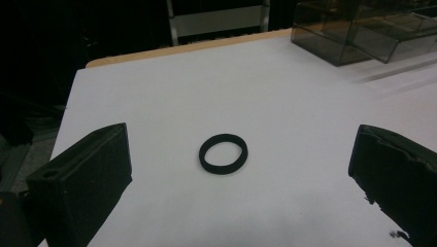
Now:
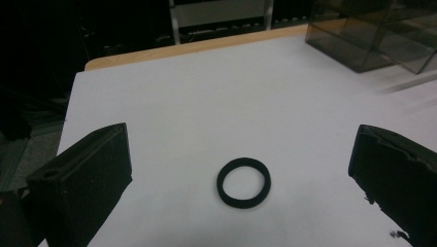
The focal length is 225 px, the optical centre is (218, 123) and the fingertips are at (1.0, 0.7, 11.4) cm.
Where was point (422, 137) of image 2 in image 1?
[389, 117]
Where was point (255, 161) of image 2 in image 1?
[234, 136]
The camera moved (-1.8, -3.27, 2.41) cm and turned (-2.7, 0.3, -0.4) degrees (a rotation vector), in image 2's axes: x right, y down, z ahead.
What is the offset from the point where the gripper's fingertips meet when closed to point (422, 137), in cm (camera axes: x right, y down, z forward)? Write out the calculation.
Match in image 1: (389, 117)
Lens distortion: small
Without the rotation = (389, 117) rotated by (2.7, -0.3, 0.4) degrees = (388, 108)
Shift in x = 388 - 422 = -34 px
Pixels from centre = 388 - 218 = 170 px
Depth = (focal length * move right - pixels from centre * move ahead) / shift = (225 * (-1.8) - 170 * 2.41) / (-34) = (-405 - 409.7) / (-34) = -814.7 / (-34) = 24.0 cm
Right of the camera: about 22.0 cm
Down from the camera: about 1.5 cm
From the fingertips = (right, down, depth) - fingertips = (22.0, 1.5, 24.0) - (1.0, 0.7, 11.4) = (21.0, 0.8, 12.6) cm
Between the fingers? no
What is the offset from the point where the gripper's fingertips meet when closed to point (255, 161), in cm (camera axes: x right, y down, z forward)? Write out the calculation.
Match in image 1: (234, 136)
Lens distortion: small
Without the rotation = (234, 136) rotated by (2.7, -0.3, 0.4) degrees = (233, 125)
Shift in y = 125 - 161 = -36 px
Pixels from centre = 125 - 123 = 2 px
Depth = (focal length * move down - pixels from centre * move ahead) / shift = (225 * (-3.27) - 2 * 2.41) / (-36) = (-735.75 - 4.82) / (-36) = -740.57 / (-36) = 20.6 cm
Right of the camera = (x - centre x) * depth / focal length = (255 - 218) * 20.6 / 225 = 3.4 cm
Down from the camera = (y - centre y) * depth / focal length = (161 - 123) * 20.6 / 225 = 3.5 cm
From the fingertips = (right, down, depth) - fingertips = (3.4, 3.5, 20.6) - (1.0, 0.7, 11.4) = (2.4, 2.8, 9.2) cm
Between the fingers? no
